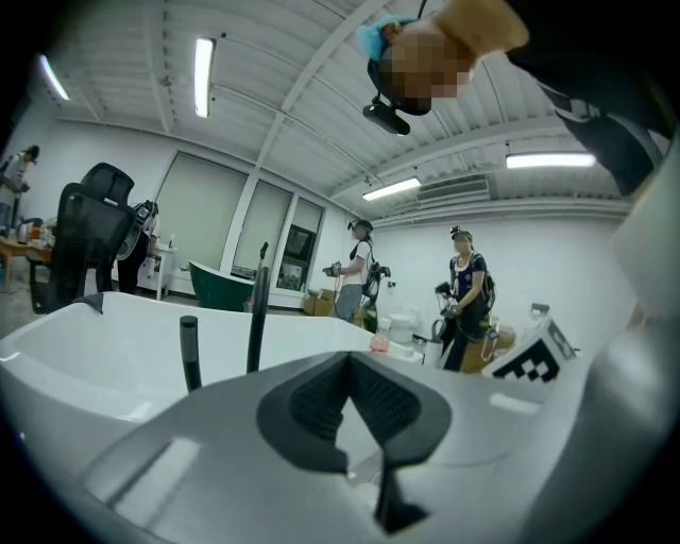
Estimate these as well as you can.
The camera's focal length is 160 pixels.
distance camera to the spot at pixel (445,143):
1.46 meters
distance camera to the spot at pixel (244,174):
2.59 meters
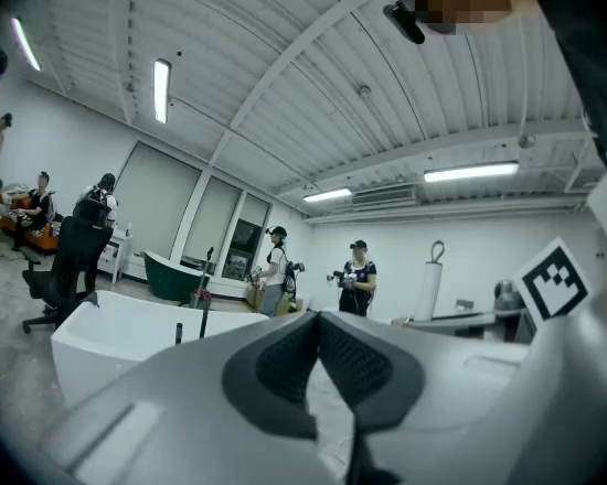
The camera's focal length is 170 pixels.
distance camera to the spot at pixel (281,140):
2.26 meters
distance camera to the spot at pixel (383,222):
3.36 meters
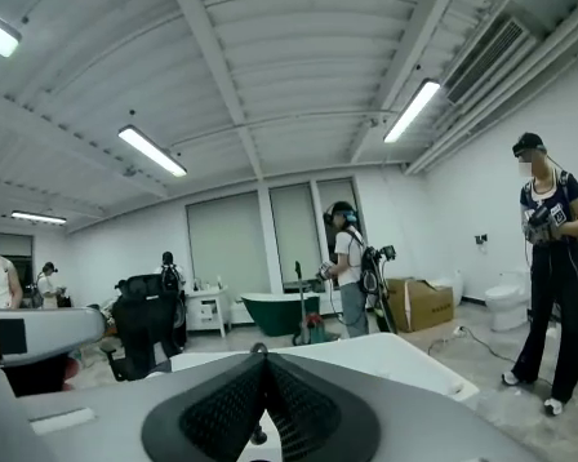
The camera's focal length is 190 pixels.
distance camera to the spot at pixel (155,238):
3.44 meters
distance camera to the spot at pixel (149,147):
1.74 meters
